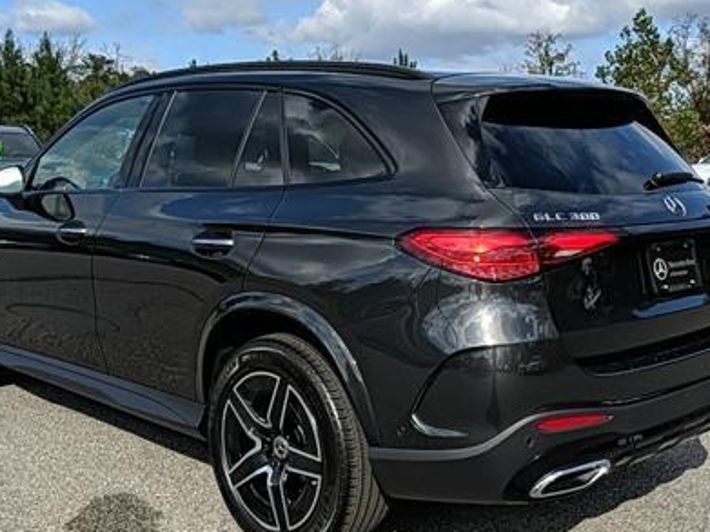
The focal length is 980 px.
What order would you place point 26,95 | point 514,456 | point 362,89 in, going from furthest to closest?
point 26,95 > point 362,89 > point 514,456

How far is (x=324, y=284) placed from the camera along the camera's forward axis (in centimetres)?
321

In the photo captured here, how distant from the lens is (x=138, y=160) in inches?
167

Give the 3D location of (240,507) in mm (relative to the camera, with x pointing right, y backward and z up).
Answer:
(-417, -3568, -881)

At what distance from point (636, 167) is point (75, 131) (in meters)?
2.74

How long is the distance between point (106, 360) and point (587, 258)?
2242mm

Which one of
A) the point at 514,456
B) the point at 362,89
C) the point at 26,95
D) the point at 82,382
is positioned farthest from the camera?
the point at 26,95

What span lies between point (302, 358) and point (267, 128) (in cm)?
98

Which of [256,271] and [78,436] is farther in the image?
[78,436]

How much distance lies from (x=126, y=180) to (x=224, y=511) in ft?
4.84

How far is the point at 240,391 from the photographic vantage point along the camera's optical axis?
352 centimetres

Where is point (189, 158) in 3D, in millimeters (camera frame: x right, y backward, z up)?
(-678, -4021, 439)

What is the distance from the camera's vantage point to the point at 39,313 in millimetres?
4697

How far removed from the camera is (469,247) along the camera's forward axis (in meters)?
2.94

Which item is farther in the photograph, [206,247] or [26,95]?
[26,95]

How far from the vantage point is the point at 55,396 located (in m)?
5.44

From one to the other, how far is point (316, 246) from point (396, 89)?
2.03ft

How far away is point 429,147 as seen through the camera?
319 centimetres

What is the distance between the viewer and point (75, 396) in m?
5.44

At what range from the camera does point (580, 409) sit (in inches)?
118

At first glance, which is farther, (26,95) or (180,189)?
(26,95)

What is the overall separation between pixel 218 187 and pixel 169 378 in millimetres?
790

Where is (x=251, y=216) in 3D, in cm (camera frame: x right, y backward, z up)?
(-37, -355, 18)
